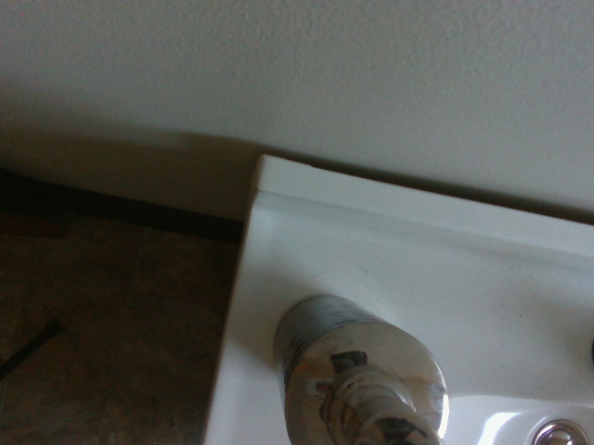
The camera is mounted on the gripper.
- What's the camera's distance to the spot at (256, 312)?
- Roughly 32.6 cm.
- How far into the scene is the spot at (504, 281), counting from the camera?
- Roughly 34.4 cm.
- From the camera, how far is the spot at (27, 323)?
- Roughly 107.1 cm.
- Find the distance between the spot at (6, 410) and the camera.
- Roughly 106.6 cm.
